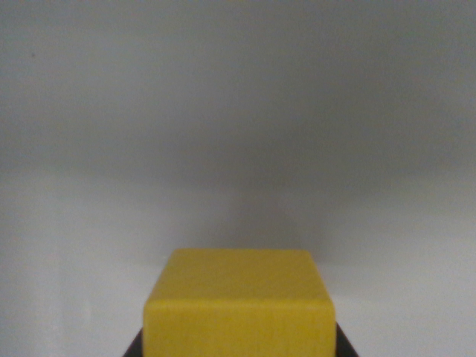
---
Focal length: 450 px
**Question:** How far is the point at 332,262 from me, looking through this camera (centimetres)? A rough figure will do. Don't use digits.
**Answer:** seventeen centimetres

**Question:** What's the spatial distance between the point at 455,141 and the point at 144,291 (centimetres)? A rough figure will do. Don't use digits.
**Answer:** thirteen centimetres

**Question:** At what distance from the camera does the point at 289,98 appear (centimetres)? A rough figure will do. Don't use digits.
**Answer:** sixteen centimetres

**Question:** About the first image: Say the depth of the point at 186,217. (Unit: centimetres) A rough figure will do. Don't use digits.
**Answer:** seventeen centimetres

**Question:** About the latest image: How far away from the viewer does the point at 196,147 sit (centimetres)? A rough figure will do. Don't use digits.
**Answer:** seventeen centimetres

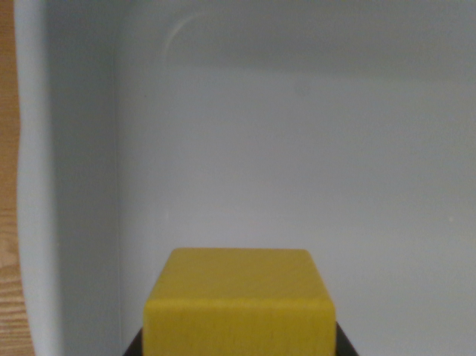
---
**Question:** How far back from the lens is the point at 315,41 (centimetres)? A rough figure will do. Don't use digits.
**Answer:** thirty-six centimetres

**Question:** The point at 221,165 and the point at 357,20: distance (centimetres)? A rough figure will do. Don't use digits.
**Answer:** fifteen centimetres

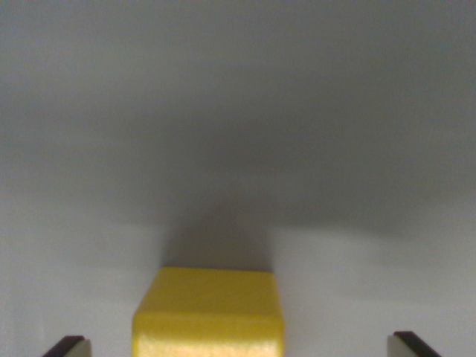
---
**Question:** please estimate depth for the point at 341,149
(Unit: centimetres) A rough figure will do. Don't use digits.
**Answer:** seventeen centimetres

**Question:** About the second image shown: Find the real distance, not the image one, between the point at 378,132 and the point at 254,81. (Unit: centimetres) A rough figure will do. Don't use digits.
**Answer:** eleven centimetres

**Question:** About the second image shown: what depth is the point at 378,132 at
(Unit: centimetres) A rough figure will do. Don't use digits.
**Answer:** thirty-six centimetres

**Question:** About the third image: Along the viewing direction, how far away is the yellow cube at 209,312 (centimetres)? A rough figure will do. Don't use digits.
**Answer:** thirteen centimetres

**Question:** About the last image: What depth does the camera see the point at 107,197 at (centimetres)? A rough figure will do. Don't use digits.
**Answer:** seventeen centimetres

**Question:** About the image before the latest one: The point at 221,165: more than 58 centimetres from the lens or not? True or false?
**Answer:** false

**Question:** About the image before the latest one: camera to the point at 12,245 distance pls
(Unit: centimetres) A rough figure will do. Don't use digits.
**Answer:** thirty-eight centimetres

